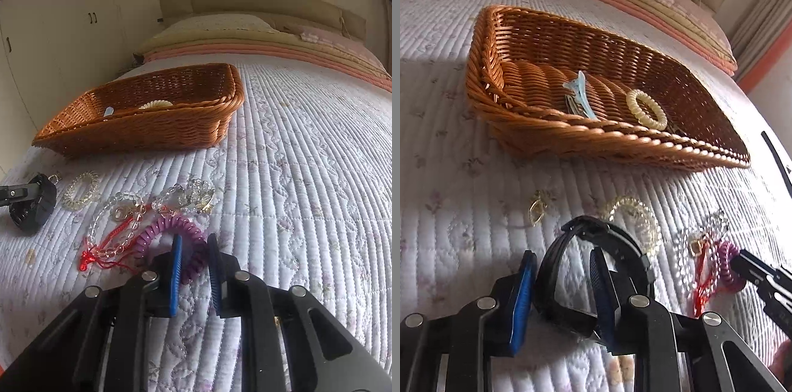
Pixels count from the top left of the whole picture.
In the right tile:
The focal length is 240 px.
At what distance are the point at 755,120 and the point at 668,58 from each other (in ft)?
2.585

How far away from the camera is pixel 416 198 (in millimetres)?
116

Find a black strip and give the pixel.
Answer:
[780,166]

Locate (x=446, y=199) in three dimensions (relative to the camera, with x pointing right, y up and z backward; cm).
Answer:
(-9.0, -0.2, -12.6)

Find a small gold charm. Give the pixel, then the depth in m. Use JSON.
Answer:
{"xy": [537, 209], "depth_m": 0.155}

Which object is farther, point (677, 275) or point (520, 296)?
point (677, 275)

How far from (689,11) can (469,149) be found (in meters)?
1.414

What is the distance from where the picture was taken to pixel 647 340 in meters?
0.062

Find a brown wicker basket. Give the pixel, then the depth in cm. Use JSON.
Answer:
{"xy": [643, 146], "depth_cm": 14.2}

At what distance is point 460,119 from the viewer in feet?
0.525

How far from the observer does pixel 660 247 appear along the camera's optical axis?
191 millimetres

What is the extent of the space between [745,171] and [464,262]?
1.516 feet

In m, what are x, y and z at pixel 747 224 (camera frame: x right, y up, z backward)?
(0.217, -0.039, -0.294)

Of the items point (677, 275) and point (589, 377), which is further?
point (677, 275)

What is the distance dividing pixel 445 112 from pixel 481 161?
5.9cm

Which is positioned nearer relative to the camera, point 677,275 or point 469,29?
point 677,275

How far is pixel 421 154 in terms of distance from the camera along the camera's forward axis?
0.131 meters

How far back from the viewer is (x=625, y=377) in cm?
12.1

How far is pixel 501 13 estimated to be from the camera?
6.87 inches

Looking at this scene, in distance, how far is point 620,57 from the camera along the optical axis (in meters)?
0.266

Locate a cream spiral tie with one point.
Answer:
(647,110)

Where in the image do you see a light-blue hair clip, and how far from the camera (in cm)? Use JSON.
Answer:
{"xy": [578, 95], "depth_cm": 20.1}

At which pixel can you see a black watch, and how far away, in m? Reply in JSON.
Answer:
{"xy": [625, 250], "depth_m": 0.143}
